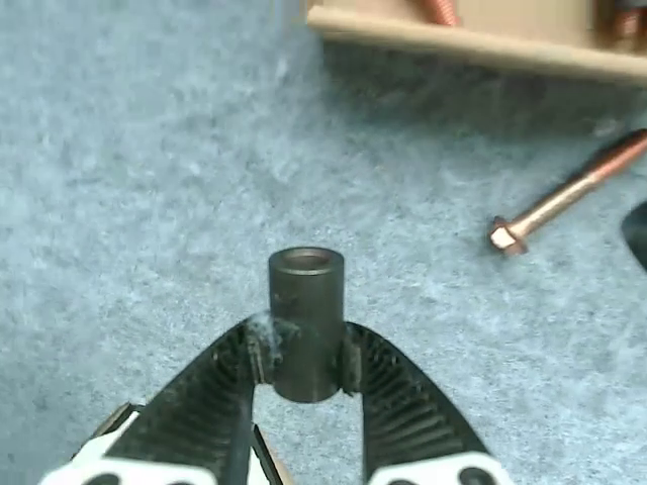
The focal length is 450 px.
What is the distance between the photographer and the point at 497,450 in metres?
0.246

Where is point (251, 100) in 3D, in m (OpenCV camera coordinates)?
(-0.035, -0.060, 0.192)

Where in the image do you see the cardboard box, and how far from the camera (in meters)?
(455, 37), 0.133 meters

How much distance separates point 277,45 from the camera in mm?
184

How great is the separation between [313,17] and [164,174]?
0.352 feet

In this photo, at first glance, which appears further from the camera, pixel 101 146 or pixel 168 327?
pixel 168 327

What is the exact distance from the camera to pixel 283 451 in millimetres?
257

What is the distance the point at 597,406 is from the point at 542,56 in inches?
7.30

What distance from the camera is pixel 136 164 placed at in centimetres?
20.5

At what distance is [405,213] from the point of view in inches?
8.10

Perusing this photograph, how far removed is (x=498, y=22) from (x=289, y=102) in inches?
3.42

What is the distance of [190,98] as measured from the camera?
0.193m

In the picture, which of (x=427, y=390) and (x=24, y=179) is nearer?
(x=427, y=390)

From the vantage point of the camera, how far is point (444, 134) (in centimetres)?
19.3

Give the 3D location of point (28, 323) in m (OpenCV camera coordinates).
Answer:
(-0.160, 0.042, 0.239)

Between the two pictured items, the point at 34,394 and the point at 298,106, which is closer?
the point at 298,106

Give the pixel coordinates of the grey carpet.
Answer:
[152, 152]

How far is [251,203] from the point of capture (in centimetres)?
20.8

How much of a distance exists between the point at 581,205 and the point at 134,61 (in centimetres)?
19.9
